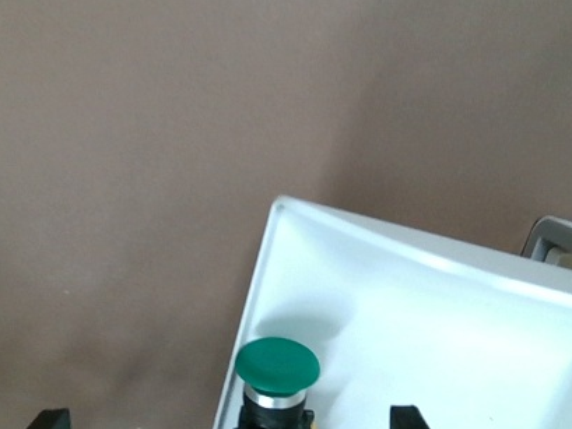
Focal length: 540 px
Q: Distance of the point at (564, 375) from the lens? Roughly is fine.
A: 259 mm
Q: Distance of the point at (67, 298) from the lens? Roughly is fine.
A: 345 mm
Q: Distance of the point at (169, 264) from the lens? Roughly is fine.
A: 339 mm
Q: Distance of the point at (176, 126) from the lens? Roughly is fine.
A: 316 mm
